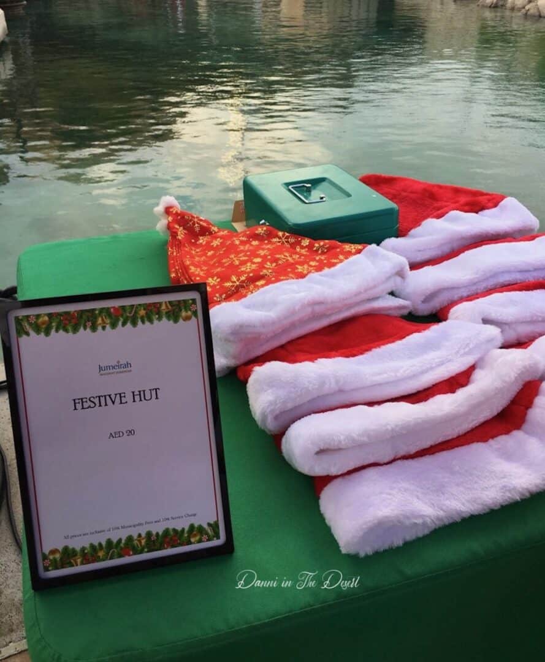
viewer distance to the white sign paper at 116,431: 91.3 cm
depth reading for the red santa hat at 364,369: 108.2 cm
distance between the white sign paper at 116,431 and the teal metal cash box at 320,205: 70.4 cm
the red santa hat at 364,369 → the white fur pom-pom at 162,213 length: 65.8 cm
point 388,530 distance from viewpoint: 96.4 cm
